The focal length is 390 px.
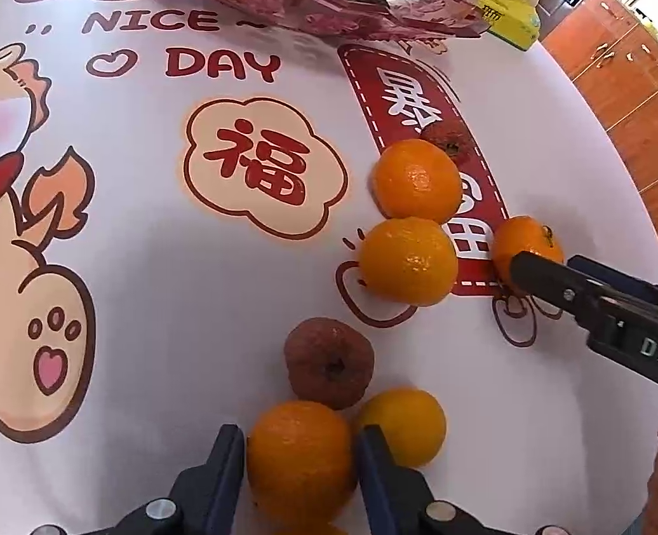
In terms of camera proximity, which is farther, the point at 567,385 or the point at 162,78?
the point at 567,385

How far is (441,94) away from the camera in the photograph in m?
0.284

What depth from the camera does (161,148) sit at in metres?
0.162

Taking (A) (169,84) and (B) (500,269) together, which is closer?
(A) (169,84)

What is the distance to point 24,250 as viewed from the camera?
0.119 meters

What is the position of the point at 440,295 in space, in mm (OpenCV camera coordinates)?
(45, 10, 152)

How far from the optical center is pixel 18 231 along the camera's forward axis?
0.121 m

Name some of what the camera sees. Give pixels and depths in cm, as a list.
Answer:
- paler mandarin (408,426): 12.1 cm
- wrinkled dark-red fruit (329,363): 12.3 cm

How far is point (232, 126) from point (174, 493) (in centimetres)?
16.6

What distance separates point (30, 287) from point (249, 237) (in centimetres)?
9.1

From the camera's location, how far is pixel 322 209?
181 mm

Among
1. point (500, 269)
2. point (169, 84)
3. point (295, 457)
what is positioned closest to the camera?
point (295, 457)

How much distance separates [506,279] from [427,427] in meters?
0.114

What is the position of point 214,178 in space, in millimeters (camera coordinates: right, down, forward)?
(-49, -41, 166)

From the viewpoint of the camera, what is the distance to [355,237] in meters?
0.181

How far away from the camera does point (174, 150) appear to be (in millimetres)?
165

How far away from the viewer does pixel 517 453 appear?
16.9 centimetres

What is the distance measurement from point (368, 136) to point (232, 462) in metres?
0.188
